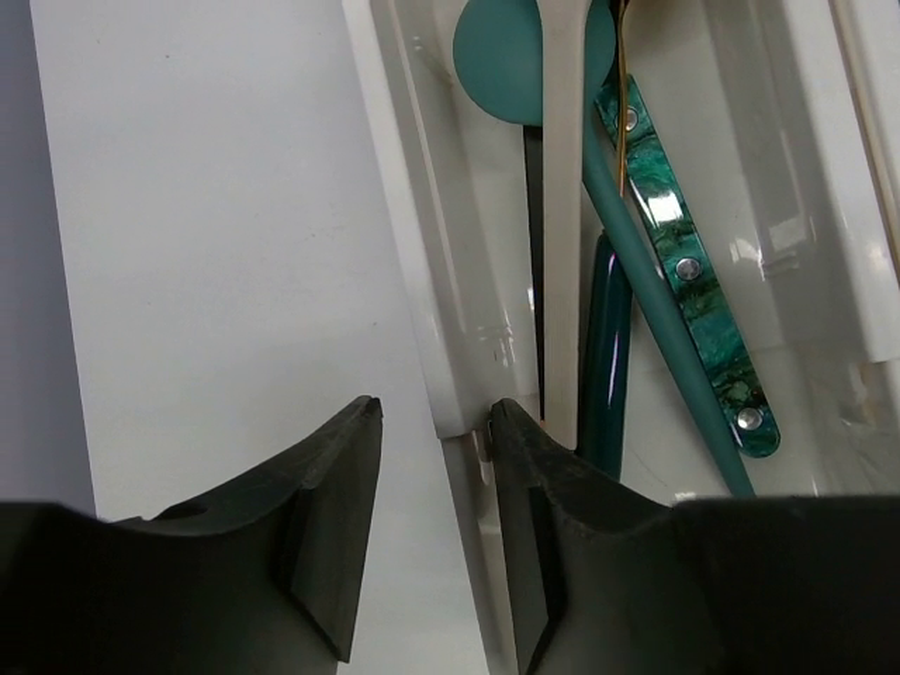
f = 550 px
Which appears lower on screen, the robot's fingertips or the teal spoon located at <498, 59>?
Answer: The robot's fingertips.
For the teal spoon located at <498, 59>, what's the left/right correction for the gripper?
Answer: 1.8 cm to the right.
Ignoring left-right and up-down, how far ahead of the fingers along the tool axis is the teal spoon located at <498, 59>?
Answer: Approximately 6.8 cm.
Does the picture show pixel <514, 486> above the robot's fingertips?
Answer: No.
